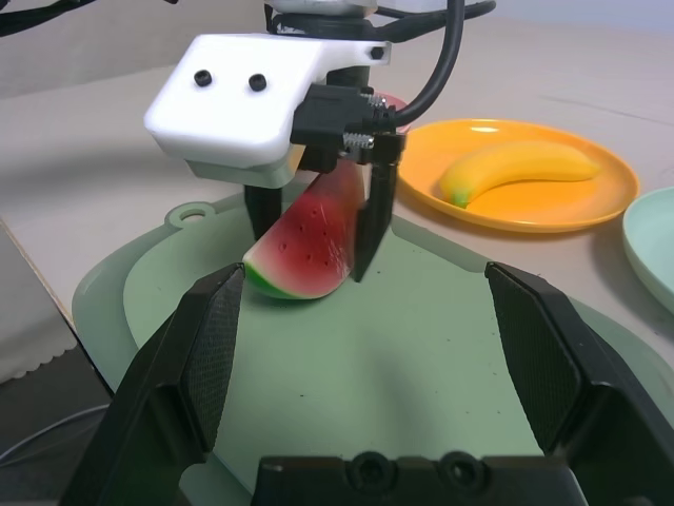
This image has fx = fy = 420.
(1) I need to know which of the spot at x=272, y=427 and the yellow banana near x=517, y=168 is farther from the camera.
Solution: The yellow banana near x=517, y=168 sits farther back.
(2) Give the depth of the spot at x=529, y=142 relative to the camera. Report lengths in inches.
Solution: The camera is 13.3 in from the spot at x=529, y=142.
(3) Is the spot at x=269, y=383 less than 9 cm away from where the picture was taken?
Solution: No.
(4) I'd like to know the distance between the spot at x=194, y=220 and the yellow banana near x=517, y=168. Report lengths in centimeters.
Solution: That's roughly 25.6 cm.
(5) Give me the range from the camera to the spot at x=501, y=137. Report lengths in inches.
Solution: That's 15.8 in.
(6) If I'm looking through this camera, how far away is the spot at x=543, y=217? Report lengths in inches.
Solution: Roughly 11.8 in.
